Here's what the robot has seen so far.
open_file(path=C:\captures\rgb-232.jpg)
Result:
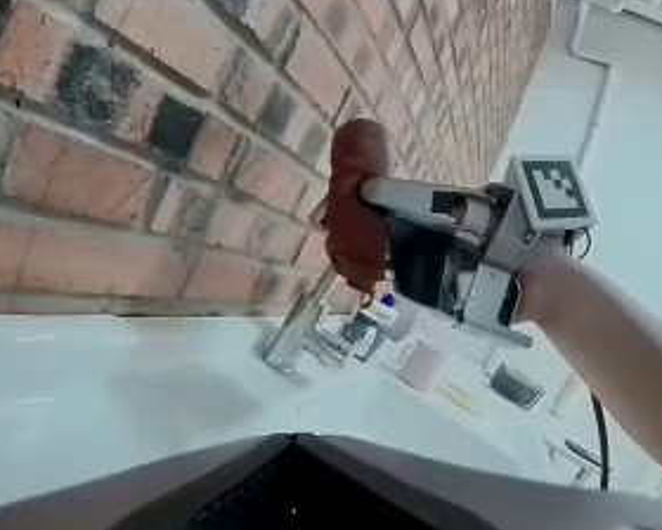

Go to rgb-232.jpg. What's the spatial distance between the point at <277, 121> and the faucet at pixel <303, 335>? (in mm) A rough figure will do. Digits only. 259
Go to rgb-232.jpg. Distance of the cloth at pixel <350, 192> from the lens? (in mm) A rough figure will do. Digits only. 305
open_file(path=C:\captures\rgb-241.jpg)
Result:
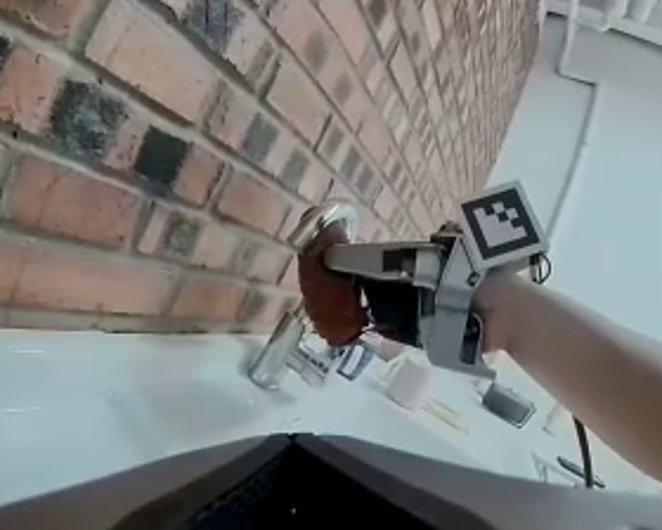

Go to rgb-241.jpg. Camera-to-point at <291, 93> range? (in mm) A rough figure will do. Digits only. 364
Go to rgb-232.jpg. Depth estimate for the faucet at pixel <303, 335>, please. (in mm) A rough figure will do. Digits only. 450
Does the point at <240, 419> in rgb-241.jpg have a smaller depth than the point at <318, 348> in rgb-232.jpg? Yes
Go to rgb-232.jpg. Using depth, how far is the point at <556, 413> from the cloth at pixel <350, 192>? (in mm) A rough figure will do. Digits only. 1487
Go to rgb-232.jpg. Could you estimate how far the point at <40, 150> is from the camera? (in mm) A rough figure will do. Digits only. 172
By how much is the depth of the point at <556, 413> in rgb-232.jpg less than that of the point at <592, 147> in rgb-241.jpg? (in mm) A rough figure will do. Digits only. 313
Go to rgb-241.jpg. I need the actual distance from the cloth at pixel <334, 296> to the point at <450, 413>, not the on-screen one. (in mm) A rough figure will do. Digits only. 698
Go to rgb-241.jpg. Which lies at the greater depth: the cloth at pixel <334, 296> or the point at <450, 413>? point at <450, 413>
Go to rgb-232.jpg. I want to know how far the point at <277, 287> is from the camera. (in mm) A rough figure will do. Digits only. 498
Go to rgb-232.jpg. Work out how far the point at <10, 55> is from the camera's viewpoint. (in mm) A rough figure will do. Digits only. 132
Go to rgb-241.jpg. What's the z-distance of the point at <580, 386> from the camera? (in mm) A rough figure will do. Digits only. 250
